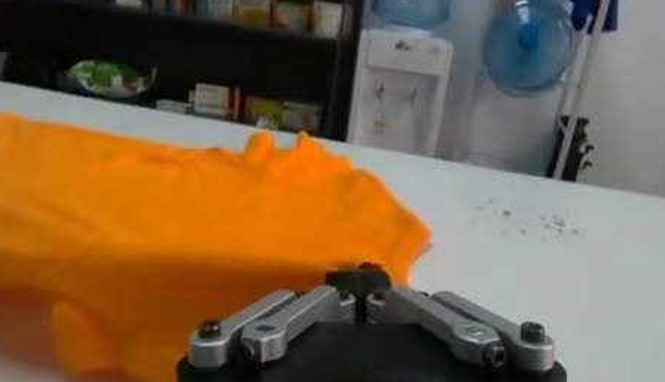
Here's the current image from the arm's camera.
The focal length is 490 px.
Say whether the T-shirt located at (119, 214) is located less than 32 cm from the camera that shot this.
No.
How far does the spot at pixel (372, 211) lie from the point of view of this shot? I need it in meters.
It's roughly 0.488 m from the lens.
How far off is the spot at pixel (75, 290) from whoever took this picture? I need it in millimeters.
The spot at pixel (75, 290) sits about 312 mm away.
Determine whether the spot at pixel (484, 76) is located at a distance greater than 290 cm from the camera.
No.
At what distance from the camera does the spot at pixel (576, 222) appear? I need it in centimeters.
Its depth is about 53.7 cm.
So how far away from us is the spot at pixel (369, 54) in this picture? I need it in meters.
It's roughly 1.541 m from the lens.
